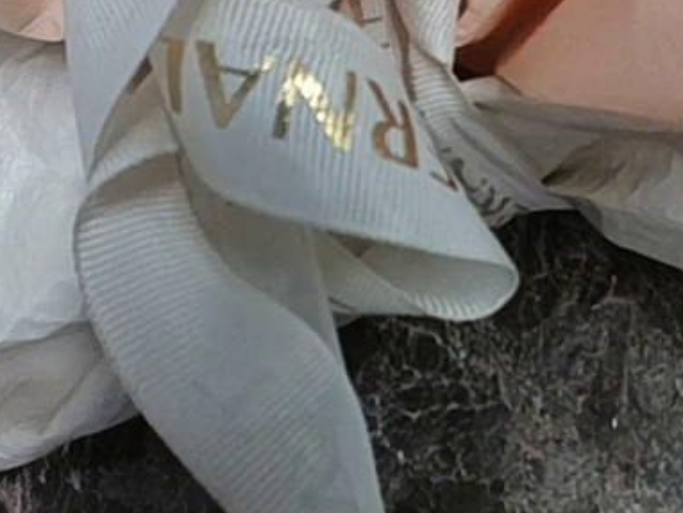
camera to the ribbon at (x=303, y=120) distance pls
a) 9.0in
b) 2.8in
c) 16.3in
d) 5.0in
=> b)
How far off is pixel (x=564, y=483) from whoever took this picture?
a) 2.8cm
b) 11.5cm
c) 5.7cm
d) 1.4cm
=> b)
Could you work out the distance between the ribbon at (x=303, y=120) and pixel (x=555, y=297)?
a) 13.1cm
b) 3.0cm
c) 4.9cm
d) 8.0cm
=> d)
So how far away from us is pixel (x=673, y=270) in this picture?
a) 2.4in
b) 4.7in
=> b)
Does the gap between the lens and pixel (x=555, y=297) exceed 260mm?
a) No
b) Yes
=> a)
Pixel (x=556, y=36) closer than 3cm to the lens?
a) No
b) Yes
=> a)
